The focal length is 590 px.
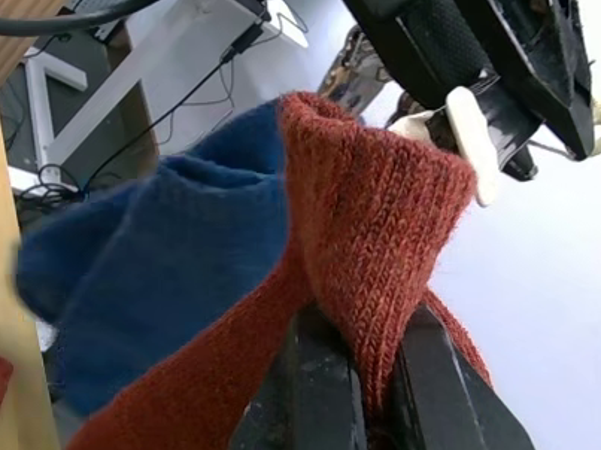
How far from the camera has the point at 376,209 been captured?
7.1 cm

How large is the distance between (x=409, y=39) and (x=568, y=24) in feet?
0.114

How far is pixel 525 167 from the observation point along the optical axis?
15.7cm

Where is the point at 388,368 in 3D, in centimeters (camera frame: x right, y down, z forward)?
(1.1, 1.8, 7.1)

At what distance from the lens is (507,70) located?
128 mm

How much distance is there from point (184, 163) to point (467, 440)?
15.6cm

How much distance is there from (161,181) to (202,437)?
111 mm

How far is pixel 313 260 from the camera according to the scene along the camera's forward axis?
7.8 cm

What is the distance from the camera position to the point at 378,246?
0.234 ft

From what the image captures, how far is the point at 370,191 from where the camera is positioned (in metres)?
0.071

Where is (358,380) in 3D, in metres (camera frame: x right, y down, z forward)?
(0.007, 0.019, 0.068)

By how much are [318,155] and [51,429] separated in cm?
25.8

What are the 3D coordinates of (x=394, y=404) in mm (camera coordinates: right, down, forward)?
(11, 21, 68)

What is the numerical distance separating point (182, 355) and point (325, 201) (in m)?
0.052

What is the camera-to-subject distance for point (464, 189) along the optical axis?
2.83 inches

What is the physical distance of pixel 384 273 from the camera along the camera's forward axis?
0.234ft

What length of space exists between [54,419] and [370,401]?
0.841 ft

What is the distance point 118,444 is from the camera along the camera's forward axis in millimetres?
114
